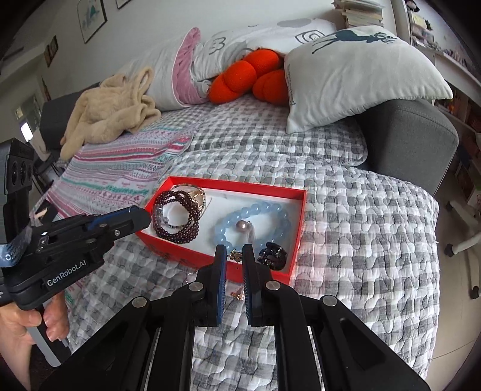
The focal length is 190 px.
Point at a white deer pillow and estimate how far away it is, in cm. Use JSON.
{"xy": [357, 69], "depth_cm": 21.4}
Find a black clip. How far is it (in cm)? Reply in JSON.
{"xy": [271, 257], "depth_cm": 14.7}
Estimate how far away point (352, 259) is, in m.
0.171
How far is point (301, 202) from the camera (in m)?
0.183
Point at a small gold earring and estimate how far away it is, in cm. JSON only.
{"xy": [235, 255], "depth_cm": 15.7}
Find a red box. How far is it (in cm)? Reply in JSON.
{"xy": [296, 240], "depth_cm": 15.3}
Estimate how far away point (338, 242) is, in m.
0.190
